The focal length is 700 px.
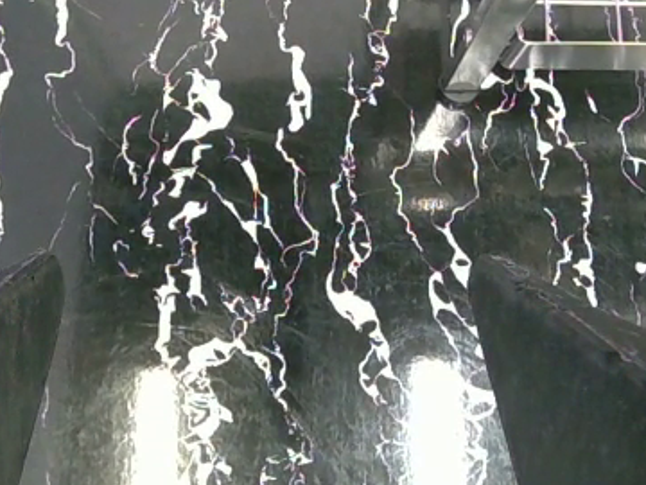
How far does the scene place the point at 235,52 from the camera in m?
0.402

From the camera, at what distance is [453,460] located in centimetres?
36.9

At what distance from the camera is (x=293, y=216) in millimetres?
387

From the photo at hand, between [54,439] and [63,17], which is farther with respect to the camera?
[63,17]

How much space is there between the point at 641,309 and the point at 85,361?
0.297 metres

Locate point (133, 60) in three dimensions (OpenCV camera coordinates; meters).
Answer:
(-0.111, -0.107, 0.399)

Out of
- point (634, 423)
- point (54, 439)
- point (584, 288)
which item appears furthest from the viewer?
point (584, 288)

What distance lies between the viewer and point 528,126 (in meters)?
0.401

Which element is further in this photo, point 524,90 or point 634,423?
point 524,90

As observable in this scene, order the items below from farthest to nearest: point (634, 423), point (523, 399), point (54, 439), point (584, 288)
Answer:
point (584, 288) → point (54, 439) → point (523, 399) → point (634, 423)

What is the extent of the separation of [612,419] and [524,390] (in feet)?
0.102

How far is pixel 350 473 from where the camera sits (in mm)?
366

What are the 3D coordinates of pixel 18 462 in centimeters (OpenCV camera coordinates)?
(-5.5, 3.9, 12.5)

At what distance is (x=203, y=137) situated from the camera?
0.392 metres

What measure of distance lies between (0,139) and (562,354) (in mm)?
363

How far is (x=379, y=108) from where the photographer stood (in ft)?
1.311

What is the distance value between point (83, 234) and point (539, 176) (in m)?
0.255

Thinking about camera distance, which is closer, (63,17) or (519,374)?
(519,374)

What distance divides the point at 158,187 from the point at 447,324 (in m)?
0.174

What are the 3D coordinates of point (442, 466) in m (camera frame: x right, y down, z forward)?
(0.060, 0.113, 0.368)

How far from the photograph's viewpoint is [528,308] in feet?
0.403

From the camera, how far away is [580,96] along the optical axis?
15.97 inches

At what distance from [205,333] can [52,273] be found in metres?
0.235
